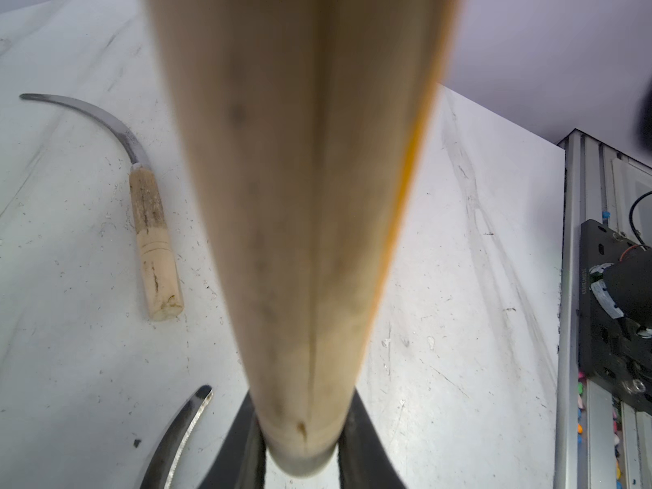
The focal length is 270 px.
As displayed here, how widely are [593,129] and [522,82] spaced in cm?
14.1

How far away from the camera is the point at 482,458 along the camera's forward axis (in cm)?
20.9

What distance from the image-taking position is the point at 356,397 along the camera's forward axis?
3.37 inches

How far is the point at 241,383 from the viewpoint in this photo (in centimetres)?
18.9

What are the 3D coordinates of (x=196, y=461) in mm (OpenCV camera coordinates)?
(-79, 124, 163)

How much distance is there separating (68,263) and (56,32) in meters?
0.31

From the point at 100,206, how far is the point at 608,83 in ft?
2.27

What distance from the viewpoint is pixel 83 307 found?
0.18 metres

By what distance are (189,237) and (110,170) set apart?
103mm

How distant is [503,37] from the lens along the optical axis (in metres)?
0.45

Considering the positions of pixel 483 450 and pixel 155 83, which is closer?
pixel 483 450

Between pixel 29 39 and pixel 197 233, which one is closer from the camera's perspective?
pixel 197 233

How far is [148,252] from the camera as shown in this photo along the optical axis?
19.2 cm

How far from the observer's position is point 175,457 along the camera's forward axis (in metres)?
0.16

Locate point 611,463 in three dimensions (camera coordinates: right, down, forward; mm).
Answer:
(223, 161, 236)

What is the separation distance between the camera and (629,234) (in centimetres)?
38.9

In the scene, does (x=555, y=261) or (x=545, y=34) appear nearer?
(x=555, y=261)
